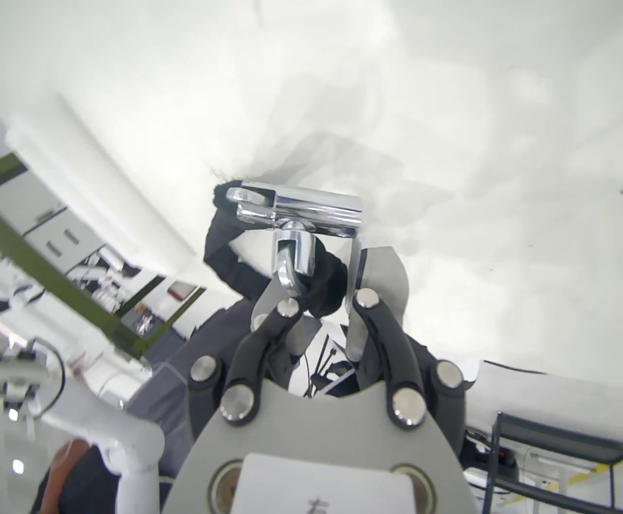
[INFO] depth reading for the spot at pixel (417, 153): 10.7 centimeters
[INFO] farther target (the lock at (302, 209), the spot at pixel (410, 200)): the spot at pixel (410, 200)
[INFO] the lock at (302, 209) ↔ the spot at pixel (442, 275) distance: 11.6 centimeters
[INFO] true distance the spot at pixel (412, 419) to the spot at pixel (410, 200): 10.2 centimeters
